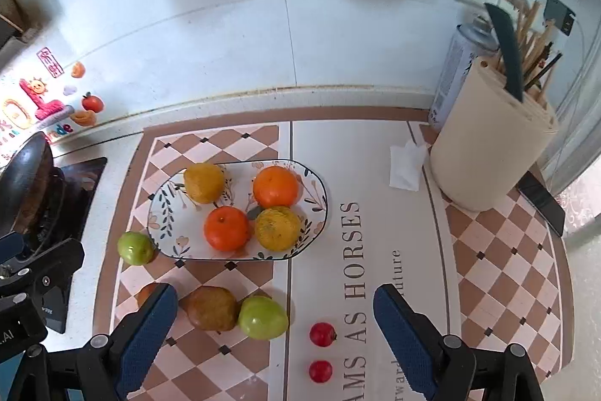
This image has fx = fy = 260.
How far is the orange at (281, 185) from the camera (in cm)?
35.0
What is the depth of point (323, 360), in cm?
28.4
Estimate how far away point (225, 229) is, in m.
0.335
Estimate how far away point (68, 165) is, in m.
0.542
